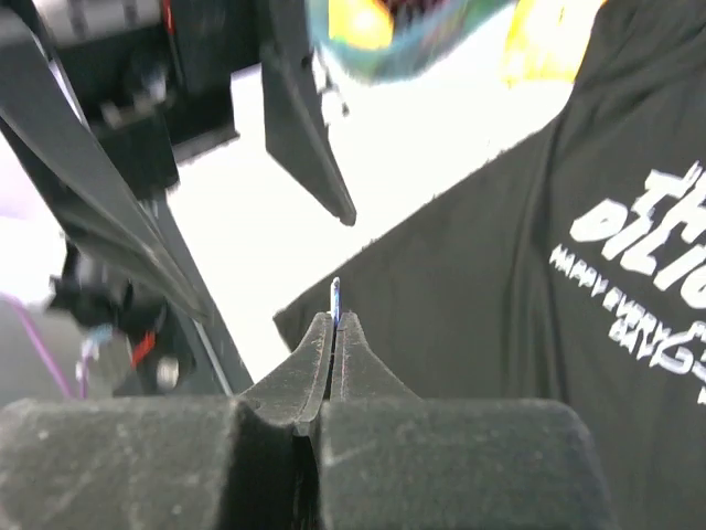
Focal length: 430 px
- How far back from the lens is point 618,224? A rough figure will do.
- The estimated depth of point 618,224 from the camera is 42 centimetres.
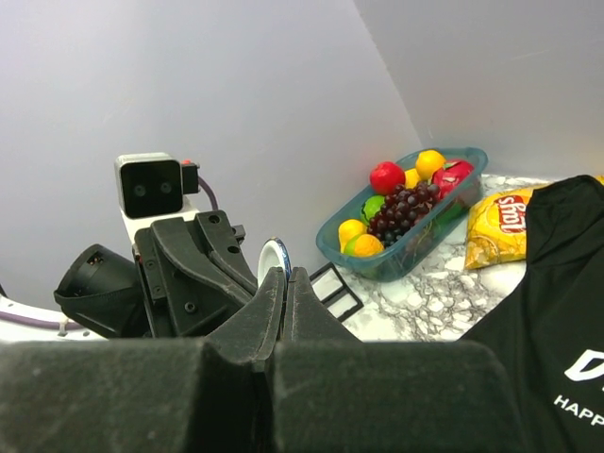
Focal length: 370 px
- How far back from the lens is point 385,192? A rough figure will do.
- The estimated depth of point 385,192 from the camera is 82 centimetres.
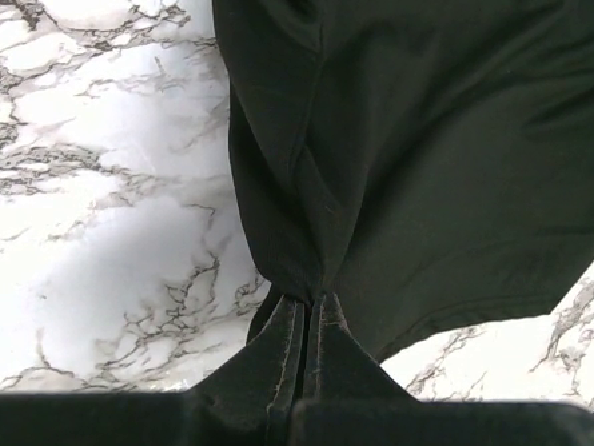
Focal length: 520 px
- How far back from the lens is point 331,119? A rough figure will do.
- The estimated depth of point 331,119 from the camera is 29 centimetres.
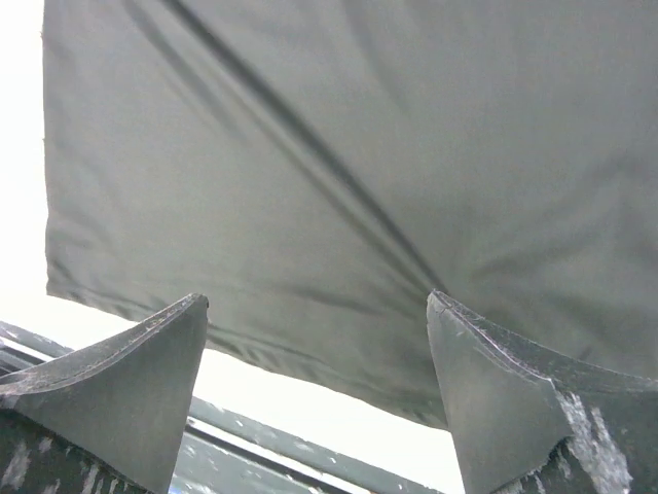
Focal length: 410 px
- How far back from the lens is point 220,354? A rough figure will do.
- The estimated depth of point 220,354 from the camera is 31 centimetres.
